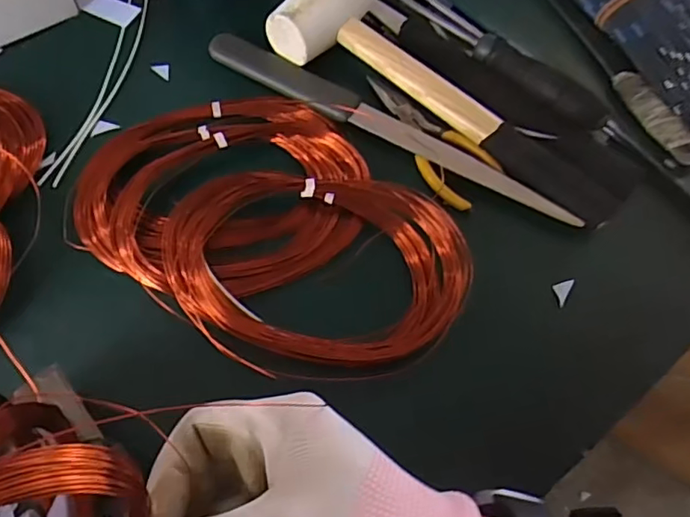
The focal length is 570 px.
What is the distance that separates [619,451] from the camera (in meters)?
1.077

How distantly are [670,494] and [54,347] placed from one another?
1118mm

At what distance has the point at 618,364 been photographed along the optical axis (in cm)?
34.4

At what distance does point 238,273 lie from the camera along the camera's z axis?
339 millimetres

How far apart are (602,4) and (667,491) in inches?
37.96

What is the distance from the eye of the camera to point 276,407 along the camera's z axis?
0.751 feet

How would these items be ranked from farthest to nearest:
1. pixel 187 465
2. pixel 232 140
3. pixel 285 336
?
pixel 232 140, pixel 285 336, pixel 187 465

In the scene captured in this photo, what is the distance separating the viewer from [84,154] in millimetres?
376

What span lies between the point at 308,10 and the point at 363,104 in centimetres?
7.3

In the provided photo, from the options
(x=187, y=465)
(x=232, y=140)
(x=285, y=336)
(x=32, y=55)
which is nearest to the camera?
(x=187, y=465)

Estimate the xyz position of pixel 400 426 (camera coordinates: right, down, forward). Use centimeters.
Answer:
(3.6, 11.2, 38.1)

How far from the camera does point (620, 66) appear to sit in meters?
0.421

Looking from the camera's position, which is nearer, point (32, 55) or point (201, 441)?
point (201, 441)

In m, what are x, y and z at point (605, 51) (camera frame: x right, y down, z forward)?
(0.189, -0.151, 0.426)

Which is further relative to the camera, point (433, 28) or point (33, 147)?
point (433, 28)

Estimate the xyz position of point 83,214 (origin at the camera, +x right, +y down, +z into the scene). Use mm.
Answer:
(-166, -28, 348)

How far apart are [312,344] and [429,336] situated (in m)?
0.065

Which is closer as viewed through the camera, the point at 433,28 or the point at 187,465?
the point at 187,465

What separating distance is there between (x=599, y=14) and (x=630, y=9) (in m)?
0.020

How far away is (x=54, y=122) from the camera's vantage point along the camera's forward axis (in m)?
0.382

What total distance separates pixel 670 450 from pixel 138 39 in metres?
1.062

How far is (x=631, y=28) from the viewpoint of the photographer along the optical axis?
0.410 metres

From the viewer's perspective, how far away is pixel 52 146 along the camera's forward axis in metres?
0.375
